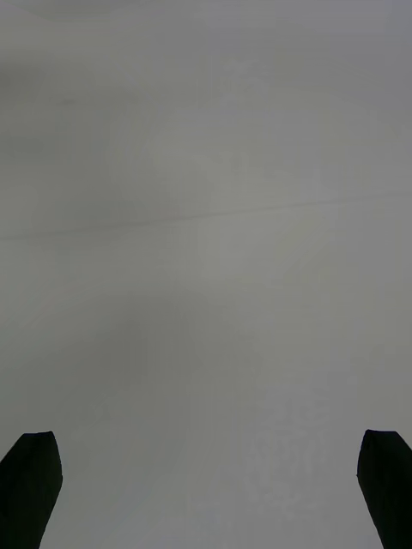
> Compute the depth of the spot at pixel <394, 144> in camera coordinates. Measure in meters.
Estimated at 0.386m.
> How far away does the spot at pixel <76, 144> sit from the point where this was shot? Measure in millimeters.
It's roughly 386mm from the lens.
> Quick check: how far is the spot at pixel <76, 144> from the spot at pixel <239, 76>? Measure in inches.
The distance is about 8.6in.
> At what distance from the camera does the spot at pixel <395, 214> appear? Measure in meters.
The camera is 0.356m from the spot at pixel <395, 214>.
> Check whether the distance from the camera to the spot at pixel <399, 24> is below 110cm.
yes
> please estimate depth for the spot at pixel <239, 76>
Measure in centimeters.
I'd say 41.9cm.
